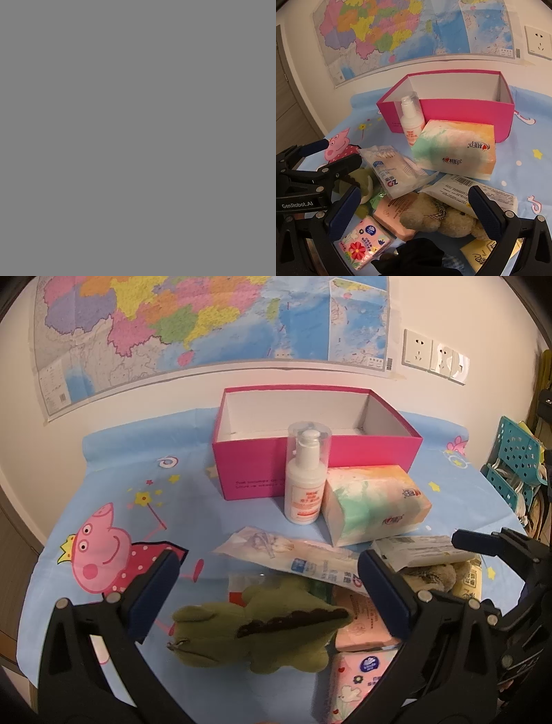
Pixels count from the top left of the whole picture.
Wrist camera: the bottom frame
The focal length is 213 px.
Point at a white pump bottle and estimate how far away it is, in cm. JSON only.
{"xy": [307, 483], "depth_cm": 21.1}
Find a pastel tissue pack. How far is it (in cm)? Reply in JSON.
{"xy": [376, 505], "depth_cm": 19.7}
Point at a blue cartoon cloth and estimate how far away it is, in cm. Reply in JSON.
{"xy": [114, 497], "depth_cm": 28.9}
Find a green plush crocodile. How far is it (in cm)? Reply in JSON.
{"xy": [262, 635], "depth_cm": 11.3}
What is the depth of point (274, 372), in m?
0.361
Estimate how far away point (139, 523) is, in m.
0.250
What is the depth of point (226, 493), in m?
0.277
